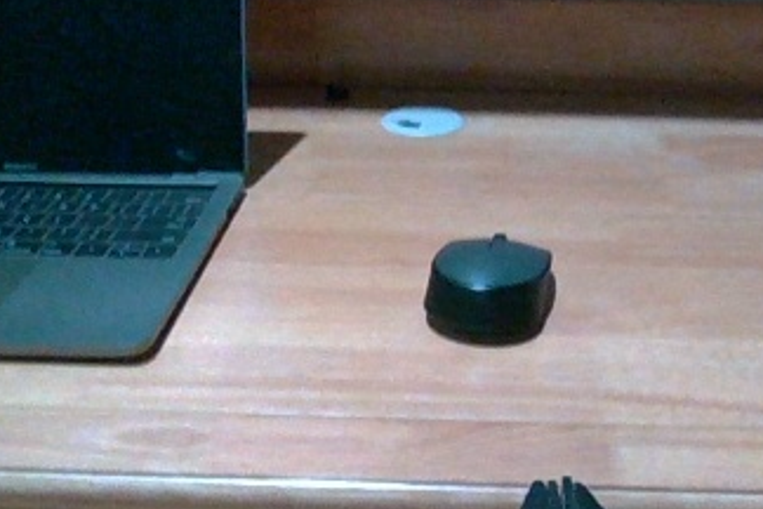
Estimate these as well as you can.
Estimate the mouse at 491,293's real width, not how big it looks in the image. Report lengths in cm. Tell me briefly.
Measured across, the mouse at 491,293 comes to 6.2 cm.

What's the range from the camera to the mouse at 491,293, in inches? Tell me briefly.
The mouse at 491,293 sits 17.2 in from the camera.

